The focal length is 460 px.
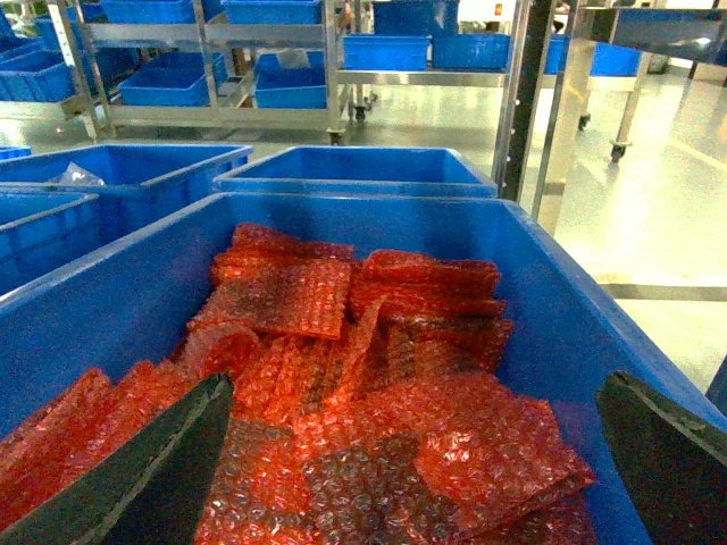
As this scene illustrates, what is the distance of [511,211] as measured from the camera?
0.470 metres

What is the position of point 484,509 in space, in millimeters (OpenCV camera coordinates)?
(54, 107, 215)

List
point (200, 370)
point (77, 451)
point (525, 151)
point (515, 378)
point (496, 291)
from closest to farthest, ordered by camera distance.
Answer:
point (77, 451) < point (200, 370) < point (515, 378) < point (496, 291) < point (525, 151)

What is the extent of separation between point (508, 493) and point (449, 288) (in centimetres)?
25.0

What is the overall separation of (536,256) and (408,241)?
0.194 metres

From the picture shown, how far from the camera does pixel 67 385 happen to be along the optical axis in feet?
0.937

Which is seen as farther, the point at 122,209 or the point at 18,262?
the point at 122,209

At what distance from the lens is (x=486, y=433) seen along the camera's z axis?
246mm

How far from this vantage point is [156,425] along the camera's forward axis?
79 mm

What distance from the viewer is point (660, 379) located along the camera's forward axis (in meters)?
0.189

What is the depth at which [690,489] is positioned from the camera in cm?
7.7

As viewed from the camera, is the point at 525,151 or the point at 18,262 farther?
the point at 525,151

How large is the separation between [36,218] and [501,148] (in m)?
0.668

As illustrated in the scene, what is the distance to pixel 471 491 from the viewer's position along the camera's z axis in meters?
0.223

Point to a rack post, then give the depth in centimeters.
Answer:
(518, 102), 73.0 centimeters

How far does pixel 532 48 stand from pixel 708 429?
0.746 m

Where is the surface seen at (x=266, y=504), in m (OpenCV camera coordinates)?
(-0.051, 0.110, 0.224)

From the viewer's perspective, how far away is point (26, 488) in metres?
0.212
